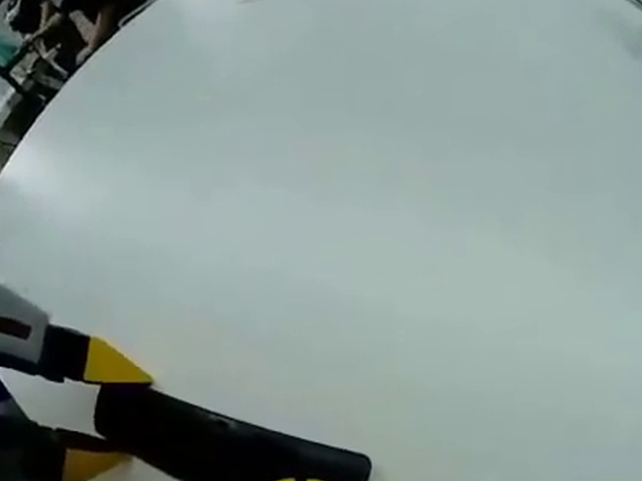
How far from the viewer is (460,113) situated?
0.20 m

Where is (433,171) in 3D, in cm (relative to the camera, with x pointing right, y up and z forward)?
(6.2, 4.0, 18.0)

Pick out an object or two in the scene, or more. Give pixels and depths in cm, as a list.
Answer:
- remote [237,446]: 12.7 cm
- wide white tabletop [422,226]: 16.6 cm

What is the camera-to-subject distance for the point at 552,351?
0.399ft

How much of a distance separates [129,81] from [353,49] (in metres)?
0.30

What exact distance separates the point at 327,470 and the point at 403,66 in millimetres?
265

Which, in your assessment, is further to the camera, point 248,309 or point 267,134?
point 267,134

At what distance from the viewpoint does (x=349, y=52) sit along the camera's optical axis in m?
0.26

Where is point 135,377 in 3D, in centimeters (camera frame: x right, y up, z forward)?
(-9.6, -6.7, 14.7)

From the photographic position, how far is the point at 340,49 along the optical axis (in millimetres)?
265

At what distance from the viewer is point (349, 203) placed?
0.18 m

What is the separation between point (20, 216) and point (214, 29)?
1.134ft

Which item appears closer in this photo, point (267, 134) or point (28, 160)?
point (267, 134)

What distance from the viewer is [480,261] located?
0.492 feet

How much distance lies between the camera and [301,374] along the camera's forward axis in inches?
5.67

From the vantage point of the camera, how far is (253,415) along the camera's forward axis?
0.456 ft

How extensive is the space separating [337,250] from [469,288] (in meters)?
0.07
